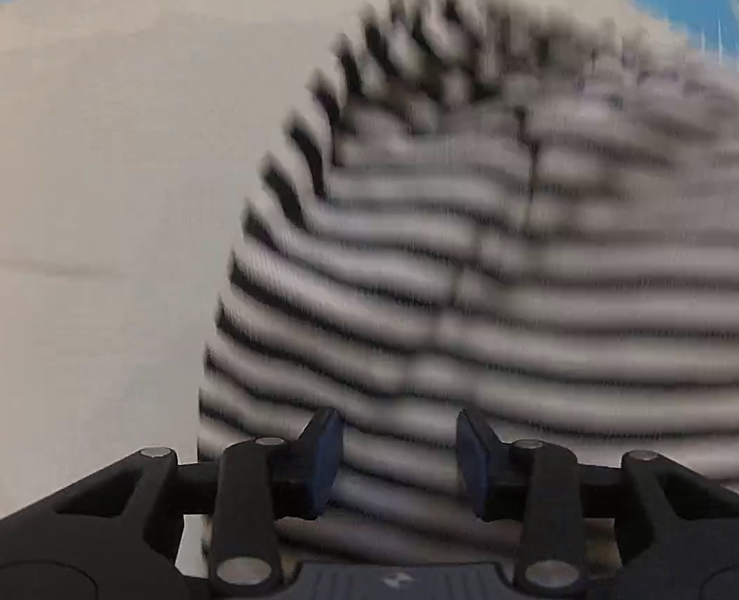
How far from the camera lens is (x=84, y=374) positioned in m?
0.203

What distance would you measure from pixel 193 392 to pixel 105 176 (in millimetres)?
119

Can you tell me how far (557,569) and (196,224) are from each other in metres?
0.204

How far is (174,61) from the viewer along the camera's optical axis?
10.00 inches

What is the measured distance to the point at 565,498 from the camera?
7.8 cm

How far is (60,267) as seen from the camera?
218 mm

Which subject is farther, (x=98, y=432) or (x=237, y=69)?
(x=237, y=69)

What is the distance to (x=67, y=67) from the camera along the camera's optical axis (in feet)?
0.848

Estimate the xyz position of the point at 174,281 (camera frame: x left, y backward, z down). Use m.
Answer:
(0.084, -0.214, -0.008)

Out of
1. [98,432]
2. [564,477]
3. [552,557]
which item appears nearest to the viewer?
[552,557]

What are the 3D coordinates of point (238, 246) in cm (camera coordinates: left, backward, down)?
(5.5, -21.5, -2.2)

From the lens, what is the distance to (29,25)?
0.276m

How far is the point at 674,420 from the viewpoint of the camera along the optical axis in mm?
141

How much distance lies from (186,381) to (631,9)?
33.9cm

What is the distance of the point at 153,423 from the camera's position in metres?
0.196

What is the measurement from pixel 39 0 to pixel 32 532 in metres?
0.397

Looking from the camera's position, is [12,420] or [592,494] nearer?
[592,494]
